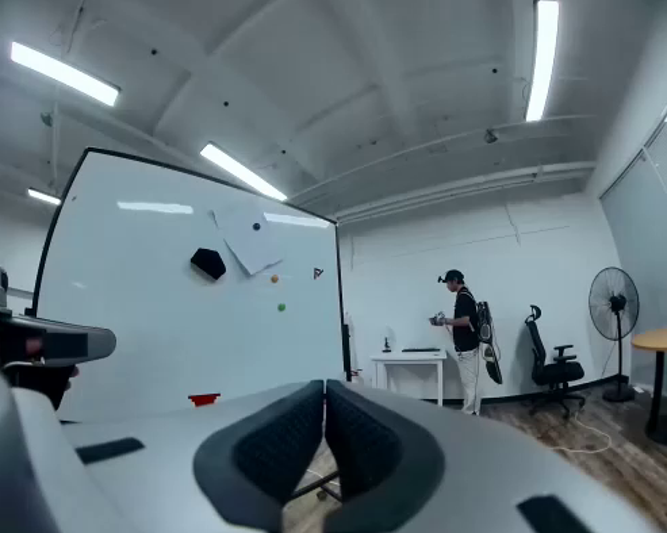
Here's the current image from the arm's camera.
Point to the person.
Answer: (467, 340)
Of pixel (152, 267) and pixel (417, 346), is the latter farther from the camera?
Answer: Yes.
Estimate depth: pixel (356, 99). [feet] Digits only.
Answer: 7.4
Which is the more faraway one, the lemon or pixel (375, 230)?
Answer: Can't see any lemon.
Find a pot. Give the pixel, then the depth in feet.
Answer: No pot in view.
